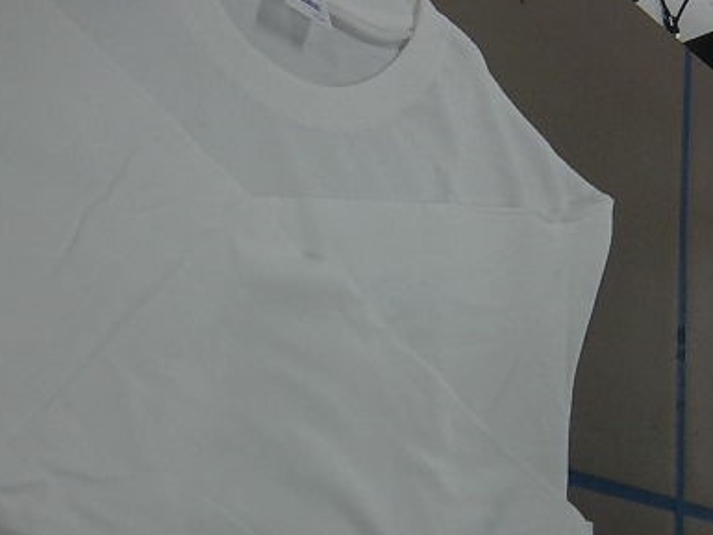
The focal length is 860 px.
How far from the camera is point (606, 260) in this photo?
61.6cm

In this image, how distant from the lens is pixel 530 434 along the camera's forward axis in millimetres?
526

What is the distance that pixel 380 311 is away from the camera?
0.469m

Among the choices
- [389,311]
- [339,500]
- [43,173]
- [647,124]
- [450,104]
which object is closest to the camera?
[43,173]

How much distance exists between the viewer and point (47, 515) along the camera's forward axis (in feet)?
1.124

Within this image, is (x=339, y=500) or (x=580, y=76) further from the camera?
(x=580, y=76)

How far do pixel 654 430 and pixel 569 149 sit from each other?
215 millimetres

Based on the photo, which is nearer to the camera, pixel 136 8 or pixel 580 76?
pixel 136 8

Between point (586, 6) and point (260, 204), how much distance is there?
0.362 m

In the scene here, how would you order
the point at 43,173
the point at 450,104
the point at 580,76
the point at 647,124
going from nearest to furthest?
the point at 43,173 < the point at 450,104 < the point at 580,76 < the point at 647,124

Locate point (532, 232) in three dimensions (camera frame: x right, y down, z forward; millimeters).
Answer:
(116, -23, 564)

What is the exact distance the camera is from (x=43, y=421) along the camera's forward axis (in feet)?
1.141

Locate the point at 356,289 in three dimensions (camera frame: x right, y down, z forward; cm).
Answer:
(0.0, 1.2, 46.1)

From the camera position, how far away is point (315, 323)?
1.444 feet

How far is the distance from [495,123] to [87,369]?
0.315 meters

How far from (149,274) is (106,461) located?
0.082m

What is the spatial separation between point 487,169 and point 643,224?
0.179m

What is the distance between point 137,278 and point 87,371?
46 millimetres

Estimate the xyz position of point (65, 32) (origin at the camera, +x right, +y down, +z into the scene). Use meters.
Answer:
(-0.127, -0.103, 0.382)

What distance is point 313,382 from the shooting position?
43.3 cm

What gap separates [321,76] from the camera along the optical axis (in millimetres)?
472

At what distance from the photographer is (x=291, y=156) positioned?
449mm
